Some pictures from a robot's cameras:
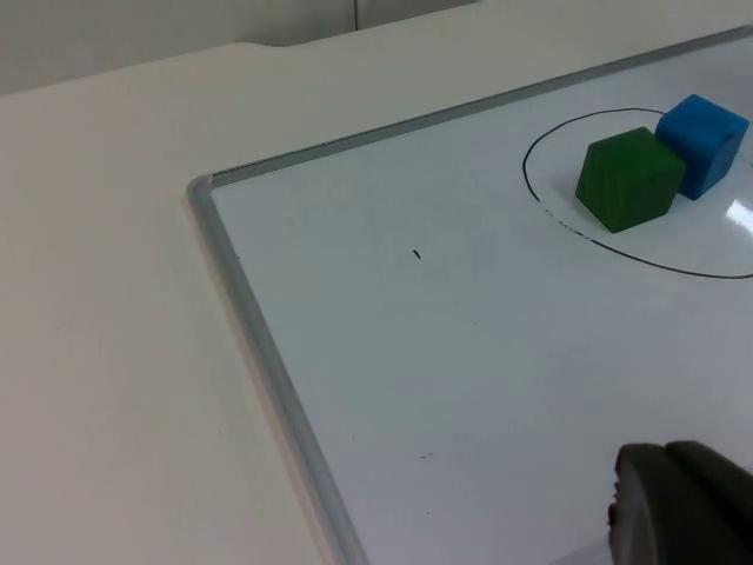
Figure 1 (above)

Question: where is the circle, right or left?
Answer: right

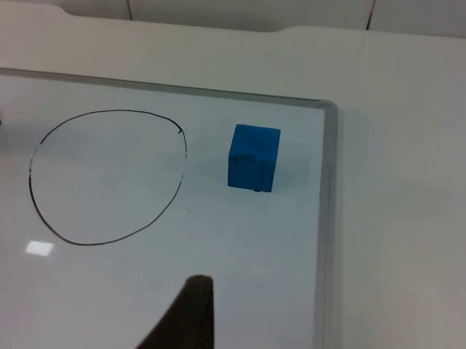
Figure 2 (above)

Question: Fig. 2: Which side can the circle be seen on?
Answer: left

